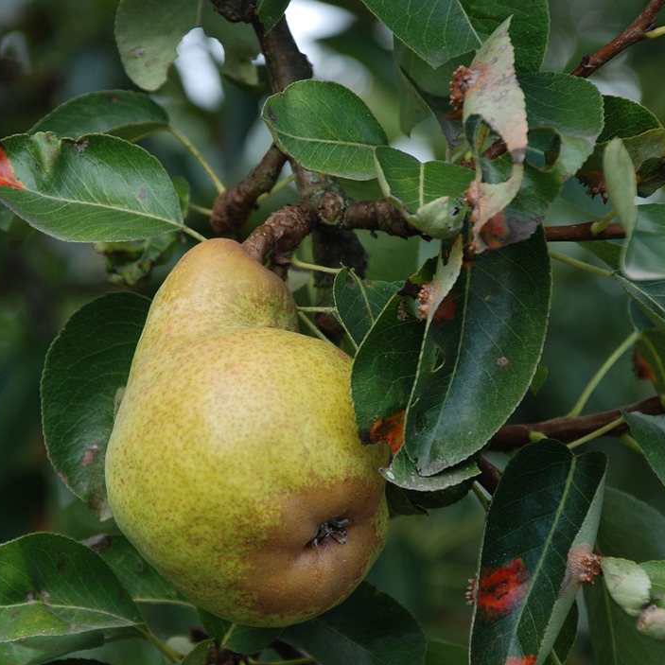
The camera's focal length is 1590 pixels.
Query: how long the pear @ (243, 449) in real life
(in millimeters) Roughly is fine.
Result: 88
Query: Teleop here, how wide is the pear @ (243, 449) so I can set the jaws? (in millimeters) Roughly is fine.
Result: 58
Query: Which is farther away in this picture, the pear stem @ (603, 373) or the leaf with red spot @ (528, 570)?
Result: pear stem
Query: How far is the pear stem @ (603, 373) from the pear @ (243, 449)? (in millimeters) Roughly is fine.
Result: 151
